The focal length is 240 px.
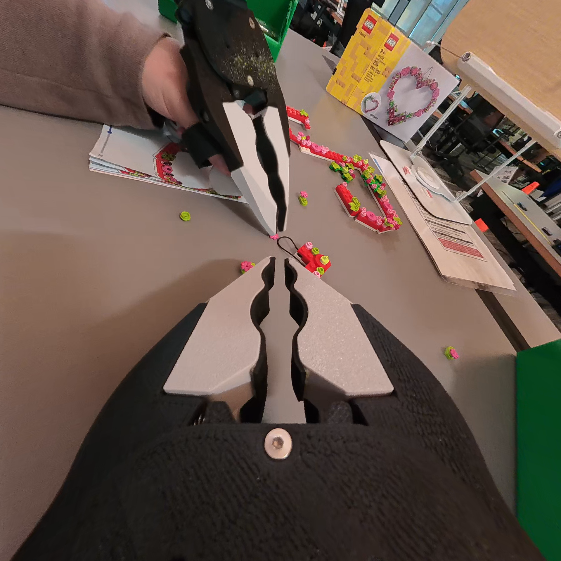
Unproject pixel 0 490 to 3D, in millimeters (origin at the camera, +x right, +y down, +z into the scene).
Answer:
(-108, 81, 90)

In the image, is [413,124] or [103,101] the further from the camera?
[413,124]

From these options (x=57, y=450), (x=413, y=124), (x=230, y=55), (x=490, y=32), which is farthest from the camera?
(x=413, y=124)

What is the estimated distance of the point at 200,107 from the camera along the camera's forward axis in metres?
0.155

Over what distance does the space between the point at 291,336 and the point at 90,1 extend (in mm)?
277

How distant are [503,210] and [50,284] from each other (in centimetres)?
183.2

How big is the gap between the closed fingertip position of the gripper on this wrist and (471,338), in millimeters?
270

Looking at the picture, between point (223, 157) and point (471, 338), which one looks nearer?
point (223, 157)

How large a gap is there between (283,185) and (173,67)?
4.60 inches

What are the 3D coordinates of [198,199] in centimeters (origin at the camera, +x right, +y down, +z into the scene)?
(-7.3, -7.3, 21.0)

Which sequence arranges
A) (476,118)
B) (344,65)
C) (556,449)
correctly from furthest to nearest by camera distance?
(476,118) → (344,65) → (556,449)

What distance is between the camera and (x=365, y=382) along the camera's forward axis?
0.218ft

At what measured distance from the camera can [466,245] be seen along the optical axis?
1.357 feet

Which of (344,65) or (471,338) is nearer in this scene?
(471,338)

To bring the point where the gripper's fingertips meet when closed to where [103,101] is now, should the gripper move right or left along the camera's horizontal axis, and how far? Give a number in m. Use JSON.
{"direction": "left", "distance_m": 0.145}

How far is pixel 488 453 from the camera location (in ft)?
0.655

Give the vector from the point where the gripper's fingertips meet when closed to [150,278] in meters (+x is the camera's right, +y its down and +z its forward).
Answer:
(-0.086, 0.012, 0.003)

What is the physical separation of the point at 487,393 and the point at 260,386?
0.245 meters

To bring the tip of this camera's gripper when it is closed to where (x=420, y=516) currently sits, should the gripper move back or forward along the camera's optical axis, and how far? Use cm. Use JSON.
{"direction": "back", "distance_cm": 11.3}

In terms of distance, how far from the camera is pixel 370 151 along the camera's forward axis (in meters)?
0.462

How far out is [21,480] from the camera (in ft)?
0.307

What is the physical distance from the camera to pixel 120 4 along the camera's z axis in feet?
1.110

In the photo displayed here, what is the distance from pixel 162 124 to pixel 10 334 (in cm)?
21.2

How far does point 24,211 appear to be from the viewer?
145 mm

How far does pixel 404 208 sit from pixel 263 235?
0.286m

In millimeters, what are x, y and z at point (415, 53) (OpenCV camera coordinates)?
(270, -453, 469)

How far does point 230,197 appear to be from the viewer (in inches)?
8.97
